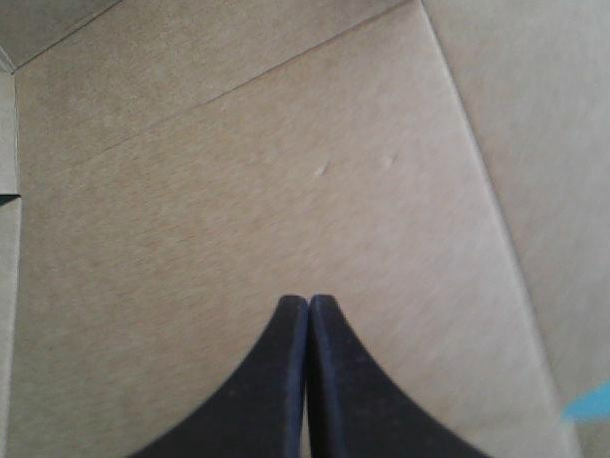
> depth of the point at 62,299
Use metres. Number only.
0.309
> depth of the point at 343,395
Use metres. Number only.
0.079
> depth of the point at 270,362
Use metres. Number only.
0.088
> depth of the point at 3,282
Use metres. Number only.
0.315
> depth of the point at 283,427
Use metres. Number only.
0.069
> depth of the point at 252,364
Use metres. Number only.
0.088
